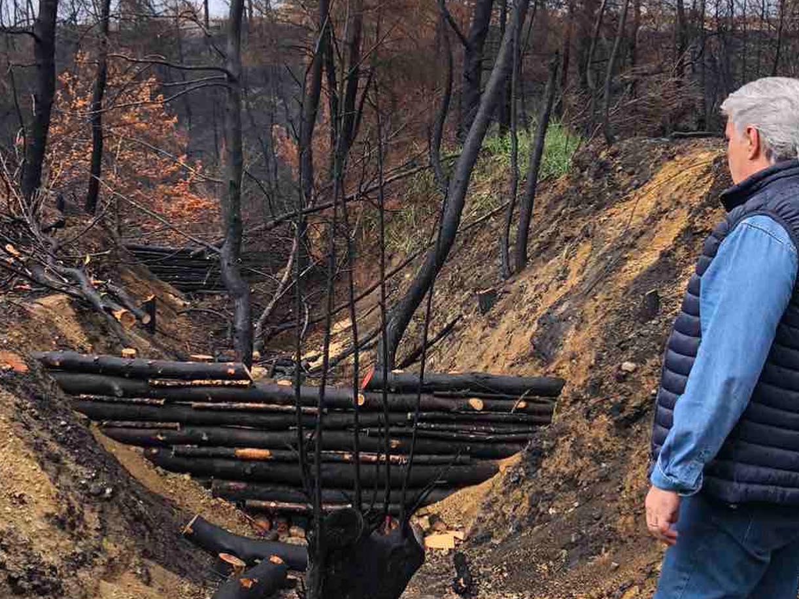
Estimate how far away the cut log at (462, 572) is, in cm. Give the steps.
Edge pixels: (462, 551), (462, 598)
Actual size ≈ 24.6 cm
Size in pixels = 598 - 551 = 47 px
Focal length ≈ 780 px
Depth = focal length × actual size / size in pixels = 780 × 24.6 / 47 = 408.3 cm
